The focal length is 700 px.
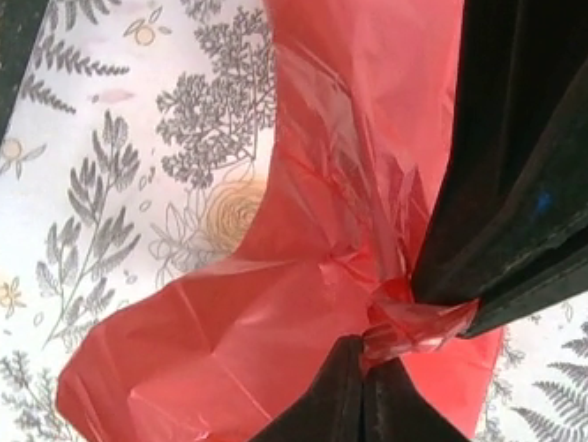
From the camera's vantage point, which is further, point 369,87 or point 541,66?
point 369,87

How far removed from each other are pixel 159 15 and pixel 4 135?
0.082 m

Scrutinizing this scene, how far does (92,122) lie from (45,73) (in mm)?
26

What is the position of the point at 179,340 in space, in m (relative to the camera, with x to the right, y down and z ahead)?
(-0.029, 0.030, 0.179)

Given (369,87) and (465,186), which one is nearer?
(465,186)

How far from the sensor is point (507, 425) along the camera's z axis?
0.363 metres

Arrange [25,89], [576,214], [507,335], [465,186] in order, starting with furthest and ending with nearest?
[507,335] → [25,89] → [465,186] → [576,214]

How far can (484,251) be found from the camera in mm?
106

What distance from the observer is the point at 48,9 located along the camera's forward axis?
296 millimetres

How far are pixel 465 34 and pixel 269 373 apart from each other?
9.3 cm

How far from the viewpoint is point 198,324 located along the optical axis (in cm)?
18.1

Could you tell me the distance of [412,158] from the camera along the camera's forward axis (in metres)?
0.172

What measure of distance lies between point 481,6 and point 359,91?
2.68 inches

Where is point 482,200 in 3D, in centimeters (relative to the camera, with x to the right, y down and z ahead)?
(3.1, -0.3, 11.1)

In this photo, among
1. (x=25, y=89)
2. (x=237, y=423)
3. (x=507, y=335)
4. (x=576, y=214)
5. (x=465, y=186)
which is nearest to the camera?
(x=576, y=214)

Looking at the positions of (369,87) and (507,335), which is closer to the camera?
(369,87)

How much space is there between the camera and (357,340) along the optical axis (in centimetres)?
13.9

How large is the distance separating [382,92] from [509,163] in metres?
0.083

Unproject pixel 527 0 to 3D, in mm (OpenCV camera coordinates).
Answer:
(34, -32, 99)

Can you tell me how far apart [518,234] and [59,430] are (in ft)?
0.959

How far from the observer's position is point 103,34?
299mm

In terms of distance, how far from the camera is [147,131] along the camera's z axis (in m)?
0.309

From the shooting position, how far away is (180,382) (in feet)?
0.567
